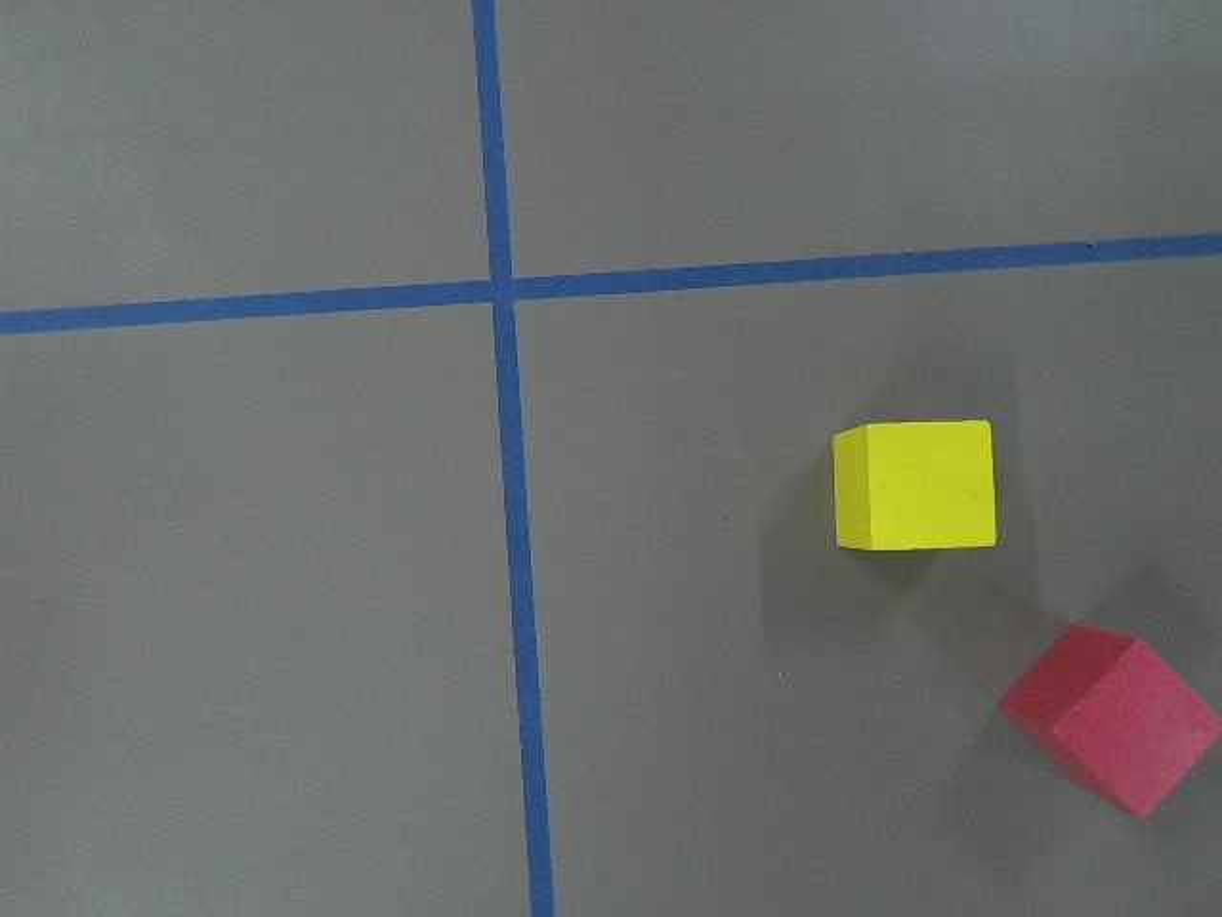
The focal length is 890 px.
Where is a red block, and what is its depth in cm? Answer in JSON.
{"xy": [1110, 711], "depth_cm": 34.0}
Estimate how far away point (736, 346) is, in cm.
39.3
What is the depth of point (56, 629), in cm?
38.1
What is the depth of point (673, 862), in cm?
38.2
